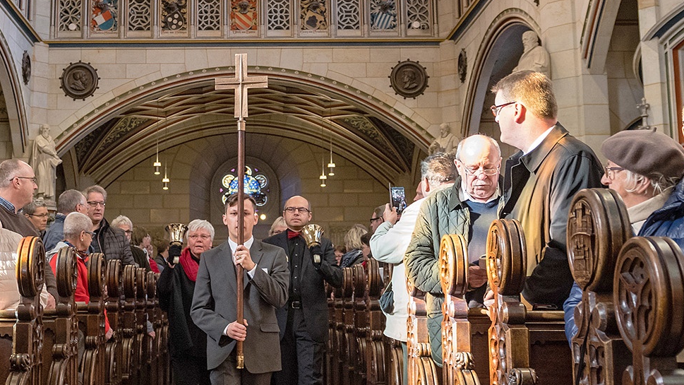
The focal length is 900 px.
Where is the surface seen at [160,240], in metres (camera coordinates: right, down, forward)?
(-3.79, 1.01, 18.63)

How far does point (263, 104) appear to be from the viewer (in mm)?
16922

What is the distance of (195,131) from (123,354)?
46.0 ft

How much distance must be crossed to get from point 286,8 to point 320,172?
6.94 m

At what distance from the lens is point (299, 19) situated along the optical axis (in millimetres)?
13155

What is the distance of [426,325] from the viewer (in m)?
3.45

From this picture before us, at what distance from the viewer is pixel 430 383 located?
340cm

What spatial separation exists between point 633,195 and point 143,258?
6.52m

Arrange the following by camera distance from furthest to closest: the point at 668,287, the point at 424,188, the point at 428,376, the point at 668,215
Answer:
1. the point at 424,188
2. the point at 428,376
3. the point at 668,215
4. the point at 668,287

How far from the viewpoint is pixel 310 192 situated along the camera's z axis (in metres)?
19.7

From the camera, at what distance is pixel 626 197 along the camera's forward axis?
263 cm

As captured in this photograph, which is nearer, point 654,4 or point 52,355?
point 52,355

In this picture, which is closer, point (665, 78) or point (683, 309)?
point (683, 309)

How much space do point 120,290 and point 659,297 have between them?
420cm

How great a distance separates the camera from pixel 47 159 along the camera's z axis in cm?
1195

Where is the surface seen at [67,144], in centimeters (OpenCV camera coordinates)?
(-395, -69, 1267)

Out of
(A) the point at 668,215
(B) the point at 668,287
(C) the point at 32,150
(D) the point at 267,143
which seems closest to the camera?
(B) the point at 668,287

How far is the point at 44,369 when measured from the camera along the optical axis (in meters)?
3.48

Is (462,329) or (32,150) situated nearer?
(462,329)

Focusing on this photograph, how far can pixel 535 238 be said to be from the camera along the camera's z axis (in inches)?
112

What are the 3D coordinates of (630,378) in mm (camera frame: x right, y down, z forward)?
(505, 329, 1682)

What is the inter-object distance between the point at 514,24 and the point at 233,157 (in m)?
11.4

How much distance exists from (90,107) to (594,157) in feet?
35.7
